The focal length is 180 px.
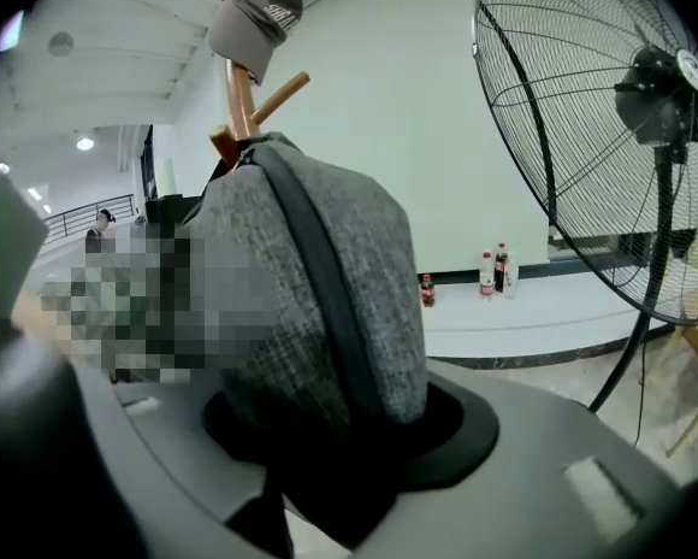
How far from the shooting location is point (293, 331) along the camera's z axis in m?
0.07

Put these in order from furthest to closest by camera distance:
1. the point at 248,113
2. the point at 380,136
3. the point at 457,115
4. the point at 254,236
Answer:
the point at 380,136 > the point at 457,115 > the point at 248,113 > the point at 254,236

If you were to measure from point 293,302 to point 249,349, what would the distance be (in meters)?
0.03

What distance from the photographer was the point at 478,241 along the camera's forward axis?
29.93 inches

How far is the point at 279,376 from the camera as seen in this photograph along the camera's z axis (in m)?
0.07

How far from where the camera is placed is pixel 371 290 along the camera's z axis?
0.07 metres

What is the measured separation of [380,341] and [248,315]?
5.6 cm

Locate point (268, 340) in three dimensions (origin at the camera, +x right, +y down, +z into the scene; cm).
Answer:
(-3.3, 2.5, 7.0)

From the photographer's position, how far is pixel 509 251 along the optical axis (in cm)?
69.3

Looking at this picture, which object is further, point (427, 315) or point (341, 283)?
point (427, 315)

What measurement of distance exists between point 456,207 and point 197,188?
6.613ft

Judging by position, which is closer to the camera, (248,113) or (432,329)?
(248,113)

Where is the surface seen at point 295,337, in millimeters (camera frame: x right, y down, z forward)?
(-22, 24, 71)

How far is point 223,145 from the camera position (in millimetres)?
122

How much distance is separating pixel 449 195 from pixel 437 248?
0.883 ft

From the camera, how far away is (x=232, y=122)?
0.15 metres

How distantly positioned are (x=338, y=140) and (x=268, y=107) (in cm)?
89.8

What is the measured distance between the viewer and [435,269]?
0.92 meters

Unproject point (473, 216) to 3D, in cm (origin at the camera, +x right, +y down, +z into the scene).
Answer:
(58.9, -29.1, 72.7)

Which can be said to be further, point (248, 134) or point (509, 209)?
point (509, 209)

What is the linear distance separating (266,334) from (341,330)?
0.101 feet

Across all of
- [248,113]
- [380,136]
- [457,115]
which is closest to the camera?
[248,113]

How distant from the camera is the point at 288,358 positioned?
70 mm
